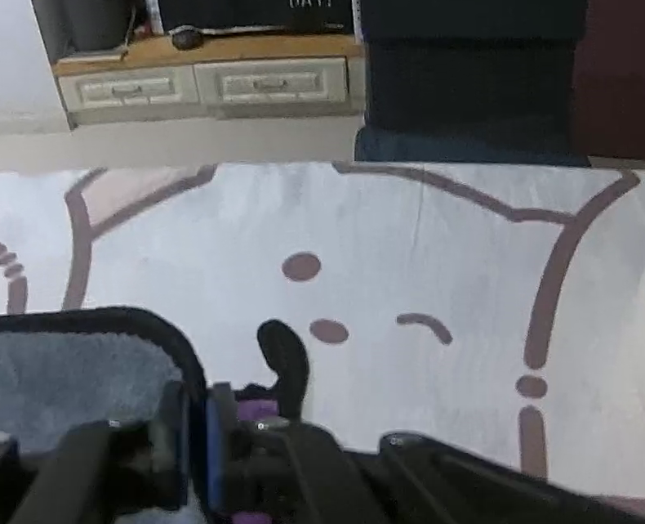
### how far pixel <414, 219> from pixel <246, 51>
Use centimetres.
163.6 centimetres.

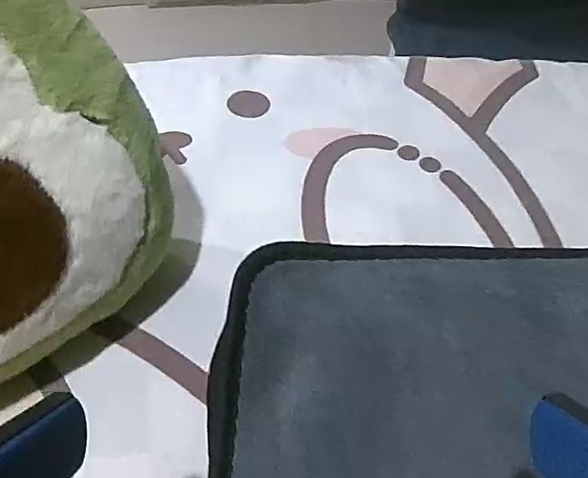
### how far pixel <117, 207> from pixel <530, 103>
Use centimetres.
27.3 centimetres.

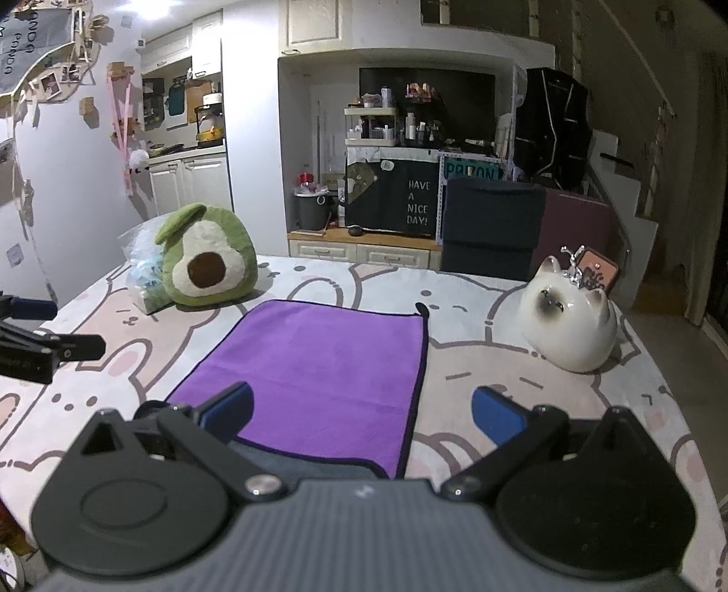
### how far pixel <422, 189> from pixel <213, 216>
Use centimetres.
171.4 centimetres.

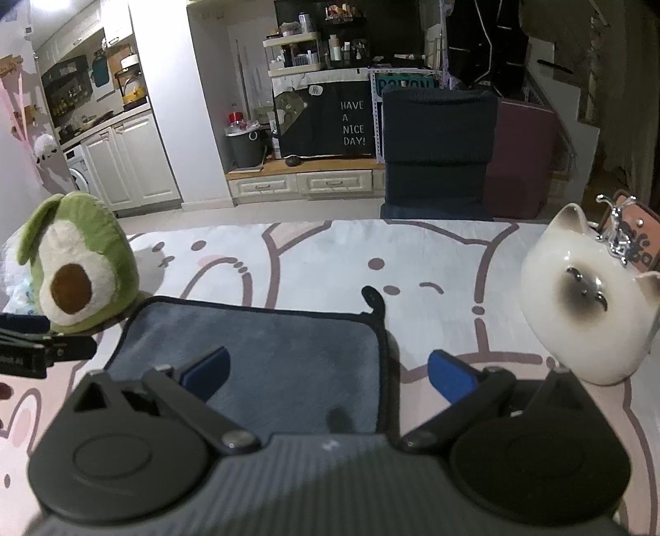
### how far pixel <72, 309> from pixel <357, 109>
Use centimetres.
177.1 centimetres.

